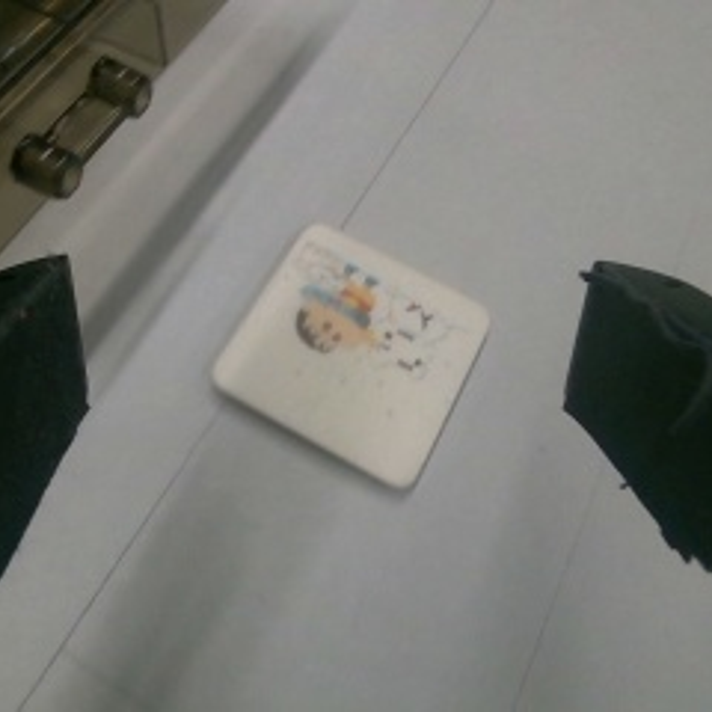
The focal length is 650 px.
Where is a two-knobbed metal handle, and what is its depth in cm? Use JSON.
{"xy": [84, 129], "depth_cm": 13.2}
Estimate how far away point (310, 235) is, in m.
0.18
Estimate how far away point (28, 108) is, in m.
0.12
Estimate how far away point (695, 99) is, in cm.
22.1
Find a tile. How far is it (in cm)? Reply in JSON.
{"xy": [348, 351], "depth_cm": 16.7}
